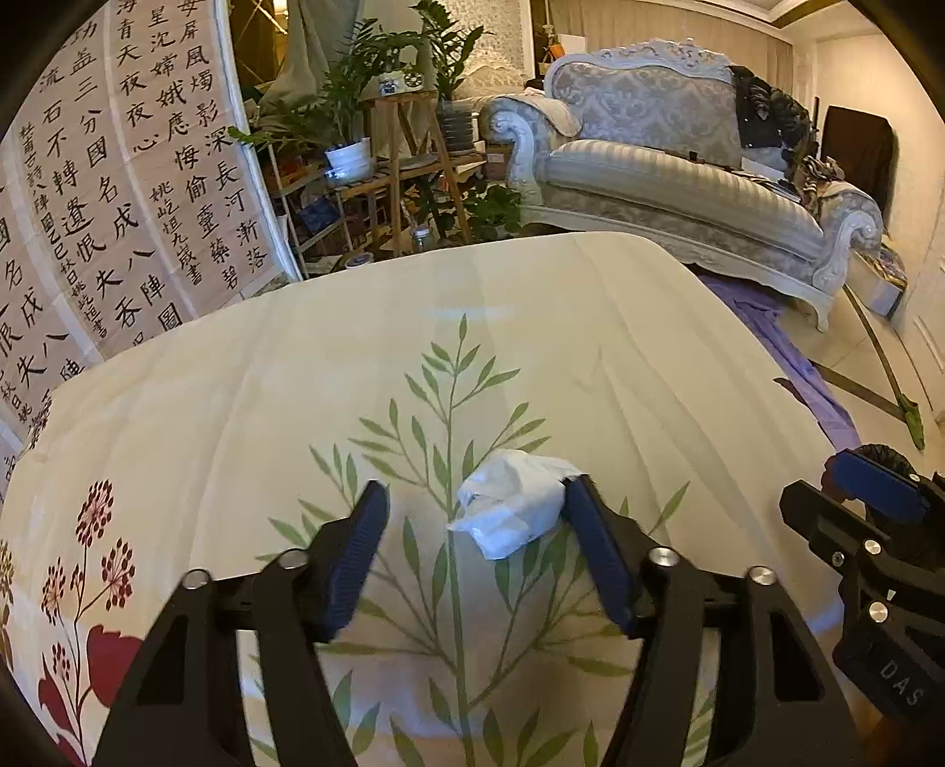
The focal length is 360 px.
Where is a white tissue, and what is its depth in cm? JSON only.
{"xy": [513, 499], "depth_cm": 11.2}
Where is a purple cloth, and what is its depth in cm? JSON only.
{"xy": [753, 304], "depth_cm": 116.9}
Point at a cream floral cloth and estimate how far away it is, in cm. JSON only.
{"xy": [211, 446], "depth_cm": 15.9}
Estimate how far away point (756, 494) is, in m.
0.117
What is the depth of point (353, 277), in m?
0.257
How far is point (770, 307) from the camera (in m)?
1.156
